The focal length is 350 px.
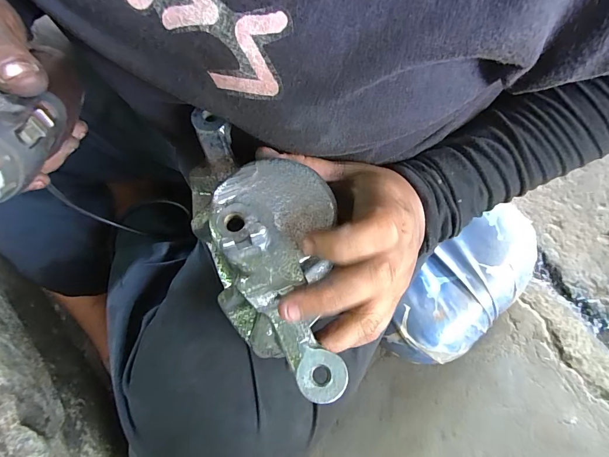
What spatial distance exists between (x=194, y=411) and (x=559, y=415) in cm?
45.6

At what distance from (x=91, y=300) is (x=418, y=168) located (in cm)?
39.3

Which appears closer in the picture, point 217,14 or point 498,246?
point 217,14

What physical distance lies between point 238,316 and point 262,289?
0.04 m

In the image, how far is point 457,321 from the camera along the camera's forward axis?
43.3cm

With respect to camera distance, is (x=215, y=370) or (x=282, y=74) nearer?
(x=282, y=74)

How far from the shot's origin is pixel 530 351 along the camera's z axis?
1.545 feet

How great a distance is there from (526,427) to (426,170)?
0.40 metres

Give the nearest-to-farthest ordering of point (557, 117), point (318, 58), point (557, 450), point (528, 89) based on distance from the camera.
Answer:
point (318, 58)
point (528, 89)
point (557, 117)
point (557, 450)

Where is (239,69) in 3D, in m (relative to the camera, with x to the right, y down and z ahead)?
(-0.027, -0.067, 0.149)

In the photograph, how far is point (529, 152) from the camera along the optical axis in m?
0.23

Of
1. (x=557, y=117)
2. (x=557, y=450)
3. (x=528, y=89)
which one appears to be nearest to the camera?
(x=528, y=89)

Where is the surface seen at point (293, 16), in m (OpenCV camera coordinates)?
(-0.004, -0.077, 0.128)

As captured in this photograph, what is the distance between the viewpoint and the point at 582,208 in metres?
0.54

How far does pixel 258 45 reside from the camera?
13.8cm

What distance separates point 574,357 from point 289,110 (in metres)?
0.53

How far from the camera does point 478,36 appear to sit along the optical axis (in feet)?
0.40

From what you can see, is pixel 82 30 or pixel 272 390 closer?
pixel 82 30

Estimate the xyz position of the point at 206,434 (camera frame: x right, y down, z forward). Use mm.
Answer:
(-65, 137, 235)

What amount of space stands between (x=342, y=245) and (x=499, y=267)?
370 millimetres

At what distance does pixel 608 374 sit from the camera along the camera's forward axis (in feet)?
1.51

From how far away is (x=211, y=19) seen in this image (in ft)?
0.46

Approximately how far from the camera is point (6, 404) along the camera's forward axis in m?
0.29
